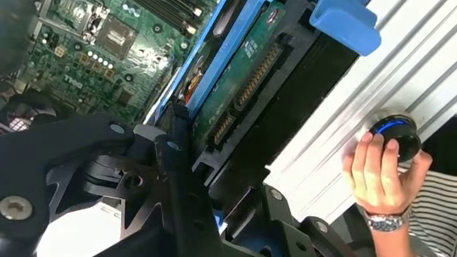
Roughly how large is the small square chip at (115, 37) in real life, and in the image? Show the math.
Real size ≈ 4.1 cm
Opposite edges: (101, 28), (130, 46)
Apparent size = sqrt((130 - 101)^2 + (46 - 28)^2) = 34 px
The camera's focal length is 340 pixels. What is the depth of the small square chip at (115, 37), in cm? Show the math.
Distance = focal length * real size / apparent size = 340 * 4.1 / 34 = 41.0 cm
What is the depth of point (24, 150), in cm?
8.2
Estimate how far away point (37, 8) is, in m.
0.385
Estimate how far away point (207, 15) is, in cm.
40.1
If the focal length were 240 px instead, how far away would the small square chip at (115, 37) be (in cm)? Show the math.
Distance = focal length * real size / apparent size = 240 * 4.1 / 34 = 28.9 cm
